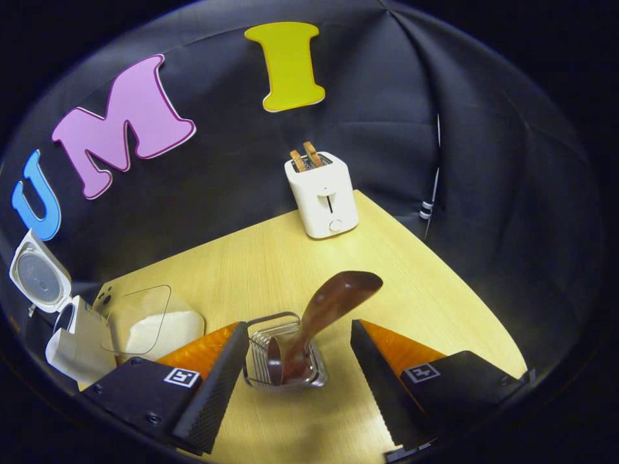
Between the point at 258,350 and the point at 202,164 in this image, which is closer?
the point at 258,350

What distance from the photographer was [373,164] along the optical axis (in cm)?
54.7

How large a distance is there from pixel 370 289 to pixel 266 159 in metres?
0.478

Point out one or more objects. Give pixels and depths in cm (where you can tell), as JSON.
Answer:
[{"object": "small wire chopstick holder", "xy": [284, 354]}, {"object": "pale wood desk", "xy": [277, 264], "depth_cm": 43.9}]

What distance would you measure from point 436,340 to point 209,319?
0.396m

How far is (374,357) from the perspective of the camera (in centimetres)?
9.1

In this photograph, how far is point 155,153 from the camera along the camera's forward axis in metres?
0.336

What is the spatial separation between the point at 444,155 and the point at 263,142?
484 mm

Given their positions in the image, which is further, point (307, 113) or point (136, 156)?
point (307, 113)

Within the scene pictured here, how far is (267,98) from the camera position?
1.215 feet

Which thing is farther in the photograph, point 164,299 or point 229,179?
point 229,179

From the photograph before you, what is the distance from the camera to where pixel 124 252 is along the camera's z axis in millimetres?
475

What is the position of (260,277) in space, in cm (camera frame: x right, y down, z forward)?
(-10.2, 10.8, 41.8)

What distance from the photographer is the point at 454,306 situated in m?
0.233

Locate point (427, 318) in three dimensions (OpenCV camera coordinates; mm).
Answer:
(170, 134, 237)

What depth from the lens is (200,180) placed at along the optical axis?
1.482ft

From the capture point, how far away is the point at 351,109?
0.446m
